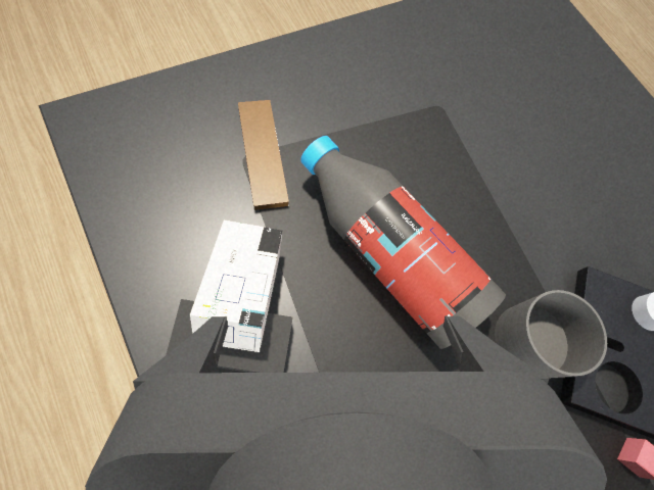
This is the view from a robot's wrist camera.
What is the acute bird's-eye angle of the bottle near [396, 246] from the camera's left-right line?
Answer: 50°
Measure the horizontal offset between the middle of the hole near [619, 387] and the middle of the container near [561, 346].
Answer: 6.9 cm
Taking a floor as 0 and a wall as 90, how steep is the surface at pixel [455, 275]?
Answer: 2°
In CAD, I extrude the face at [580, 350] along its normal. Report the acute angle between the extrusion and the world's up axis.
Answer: 89°
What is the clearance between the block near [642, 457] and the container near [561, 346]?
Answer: 6.8 cm
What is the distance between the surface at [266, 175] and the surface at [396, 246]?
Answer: 13.2 cm
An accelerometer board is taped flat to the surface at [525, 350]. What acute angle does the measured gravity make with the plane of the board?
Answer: 1°
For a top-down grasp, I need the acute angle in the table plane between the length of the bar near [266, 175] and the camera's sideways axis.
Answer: 79°
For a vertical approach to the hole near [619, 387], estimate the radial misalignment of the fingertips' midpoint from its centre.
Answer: 23.8 cm
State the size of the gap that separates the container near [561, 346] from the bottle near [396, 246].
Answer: 1.8 cm
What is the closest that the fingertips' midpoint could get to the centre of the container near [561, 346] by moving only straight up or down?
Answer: 17.9 cm
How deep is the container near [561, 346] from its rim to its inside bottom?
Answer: 4.0 cm
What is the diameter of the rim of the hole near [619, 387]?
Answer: 3.8 cm
